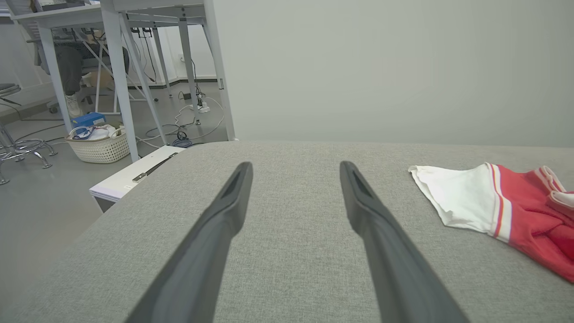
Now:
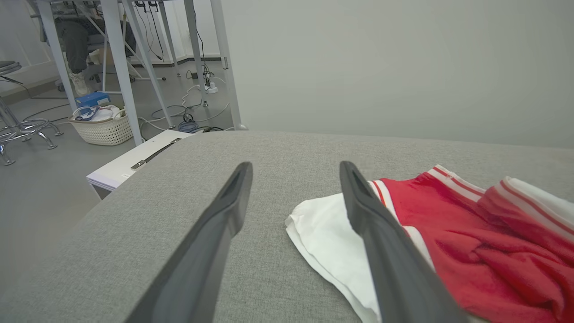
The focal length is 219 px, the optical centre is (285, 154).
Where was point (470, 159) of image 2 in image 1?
[424, 154]
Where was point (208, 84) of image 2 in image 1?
[200, 104]
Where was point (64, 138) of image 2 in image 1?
[58, 158]
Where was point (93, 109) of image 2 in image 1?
[89, 129]
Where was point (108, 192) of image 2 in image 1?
[112, 203]
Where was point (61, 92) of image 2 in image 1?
[52, 114]
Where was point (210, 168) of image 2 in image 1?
[214, 169]
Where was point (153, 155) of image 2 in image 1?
[153, 168]
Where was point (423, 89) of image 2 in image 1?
[392, 102]
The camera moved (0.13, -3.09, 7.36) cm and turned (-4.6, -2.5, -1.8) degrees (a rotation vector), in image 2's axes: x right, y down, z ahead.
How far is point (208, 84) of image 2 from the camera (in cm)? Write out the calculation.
In image 1: (200, 104)
Lens distortion: small
Corrected for the turn = (200, 104) rotated by (4.6, 2.5, 1.8) degrees = (211, 84)
Parallax in x = 211 - 208 = 3 px, too small to triangulate
Depth ≈ 187.7 cm
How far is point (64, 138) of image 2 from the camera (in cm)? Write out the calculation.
In image 1: (58, 158)
Lens distortion: too large to triangulate
Depth ≈ 126.5 cm
